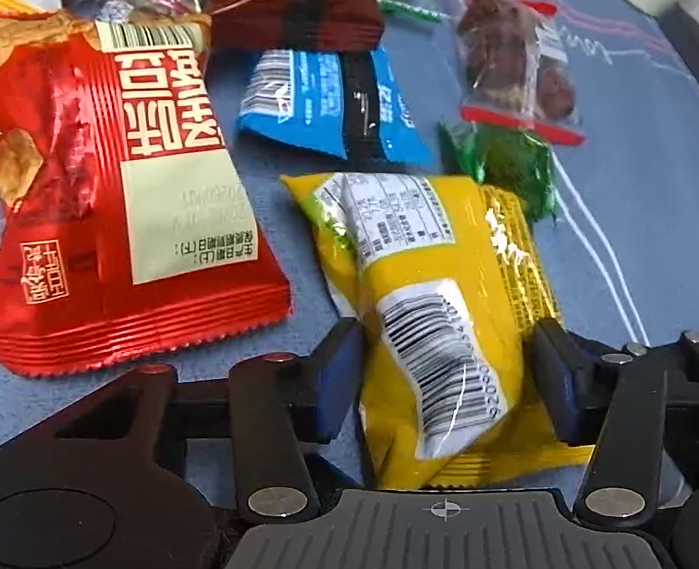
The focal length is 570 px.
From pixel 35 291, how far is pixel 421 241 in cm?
10.1

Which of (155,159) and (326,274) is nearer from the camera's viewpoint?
(155,159)

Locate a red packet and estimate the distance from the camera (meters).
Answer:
(110,196), 0.126 meters

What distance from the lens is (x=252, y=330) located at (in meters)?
0.165

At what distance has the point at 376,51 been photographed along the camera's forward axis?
0.211 m

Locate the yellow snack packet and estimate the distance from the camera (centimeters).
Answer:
[441,302], 14.0 centimeters

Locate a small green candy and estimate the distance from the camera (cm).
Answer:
[507, 161], 21.6 cm

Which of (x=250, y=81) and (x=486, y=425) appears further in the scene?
(x=250, y=81)

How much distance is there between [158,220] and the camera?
134mm

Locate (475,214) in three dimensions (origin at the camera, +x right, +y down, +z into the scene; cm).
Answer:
(3.5, -2.0, 15.9)

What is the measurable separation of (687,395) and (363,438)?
0.287 ft

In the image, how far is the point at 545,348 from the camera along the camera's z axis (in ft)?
0.415

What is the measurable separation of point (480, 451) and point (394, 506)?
7.6 cm

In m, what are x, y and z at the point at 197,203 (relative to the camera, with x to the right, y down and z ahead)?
(-0.038, -0.019, 0.138)

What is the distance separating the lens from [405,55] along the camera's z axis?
26.2 cm

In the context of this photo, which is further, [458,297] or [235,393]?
[458,297]

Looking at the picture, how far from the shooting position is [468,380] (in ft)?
0.428

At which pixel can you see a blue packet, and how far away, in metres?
[332, 102], 0.195 metres

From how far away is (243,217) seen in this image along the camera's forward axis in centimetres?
14.7

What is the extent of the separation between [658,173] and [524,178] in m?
0.170

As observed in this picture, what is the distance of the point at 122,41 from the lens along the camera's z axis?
129 mm
